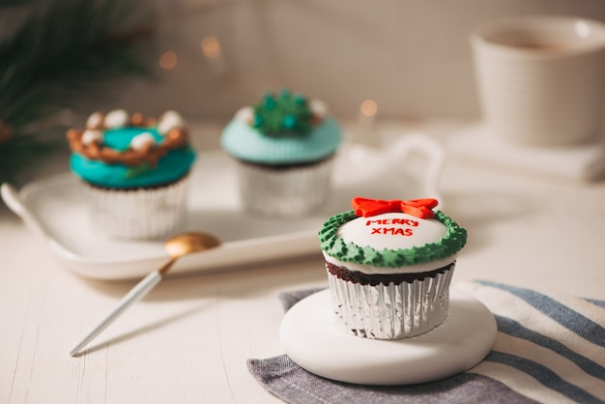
For this image, is the camera closer to the christmas cupcake @ (390, 266) or not, when compared with the gold spoon?
(A) Yes (B) No
Answer: (A) Yes
Please identify which of point (7, 166) and the green frosting wreath is nearest the camera.
(A) the green frosting wreath (B) point (7, 166)
Answer: (A) the green frosting wreath
So how far away from us is the paper cupcake wrapper @ (390, 306) in this picture?
(A) 60.6 cm (B) 128.1 cm
Answer: (A) 60.6 cm
